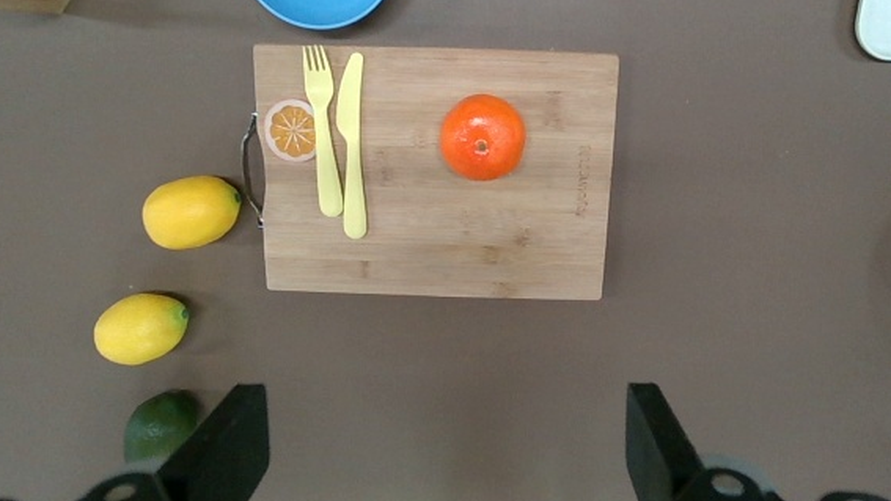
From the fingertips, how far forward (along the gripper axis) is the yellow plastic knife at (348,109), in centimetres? 39.8 cm forward.
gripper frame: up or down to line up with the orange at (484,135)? It's up in the gripper's frame.
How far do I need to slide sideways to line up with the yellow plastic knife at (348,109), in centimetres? 11.7 cm left, more or less.
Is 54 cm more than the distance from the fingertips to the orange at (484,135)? Yes
